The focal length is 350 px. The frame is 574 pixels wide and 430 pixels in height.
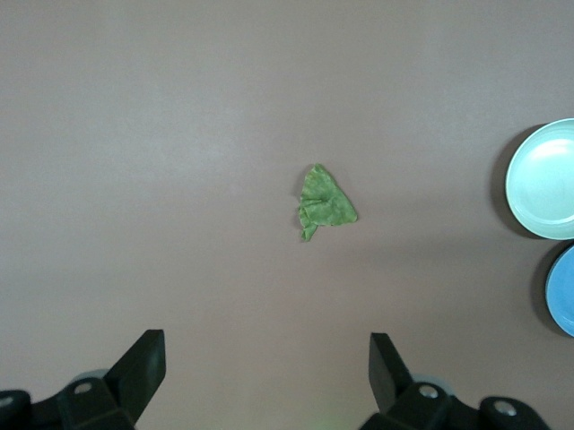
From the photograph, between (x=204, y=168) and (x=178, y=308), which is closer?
(x=204, y=168)

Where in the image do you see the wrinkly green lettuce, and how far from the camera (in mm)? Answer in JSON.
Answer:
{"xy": [324, 203], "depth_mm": 587}

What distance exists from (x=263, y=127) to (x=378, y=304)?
0.372m

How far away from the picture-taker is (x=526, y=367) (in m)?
0.638

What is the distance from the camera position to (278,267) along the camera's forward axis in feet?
2.035

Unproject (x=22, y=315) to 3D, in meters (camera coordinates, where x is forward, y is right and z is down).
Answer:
(0.644, -0.499, 0.181)

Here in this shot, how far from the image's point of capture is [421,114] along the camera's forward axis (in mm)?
576

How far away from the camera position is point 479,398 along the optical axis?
2.128ft

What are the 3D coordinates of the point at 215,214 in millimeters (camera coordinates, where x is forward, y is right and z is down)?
(608, -129, -8)

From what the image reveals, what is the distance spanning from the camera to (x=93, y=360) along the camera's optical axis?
0.655 meters

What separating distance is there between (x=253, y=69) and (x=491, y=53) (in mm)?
388

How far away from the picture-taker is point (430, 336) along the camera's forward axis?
633 mm

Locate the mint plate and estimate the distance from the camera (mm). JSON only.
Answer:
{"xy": [543, 179], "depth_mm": 576}

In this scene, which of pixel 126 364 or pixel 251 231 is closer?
pixel 126 364

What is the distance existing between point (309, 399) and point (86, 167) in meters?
0.587

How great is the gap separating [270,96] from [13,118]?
0.442 metres

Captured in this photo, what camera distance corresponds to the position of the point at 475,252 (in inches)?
23.96

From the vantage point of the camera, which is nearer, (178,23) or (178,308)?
(178,23)

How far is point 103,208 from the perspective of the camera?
2.004ft
